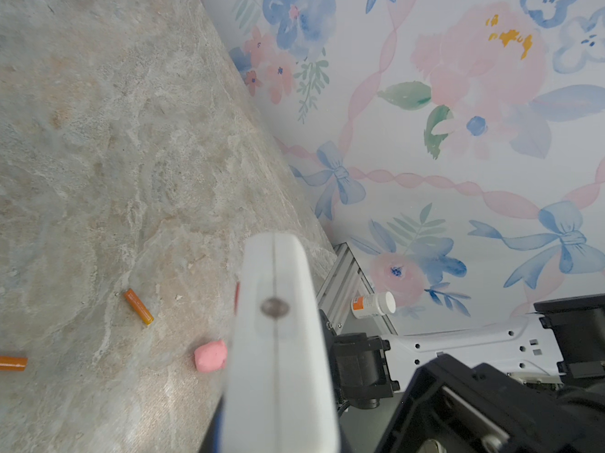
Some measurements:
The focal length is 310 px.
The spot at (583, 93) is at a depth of 475 mm.
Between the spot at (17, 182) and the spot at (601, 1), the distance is 714 mm.
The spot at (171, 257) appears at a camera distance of 382 mm.
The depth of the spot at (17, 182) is 271 mm.
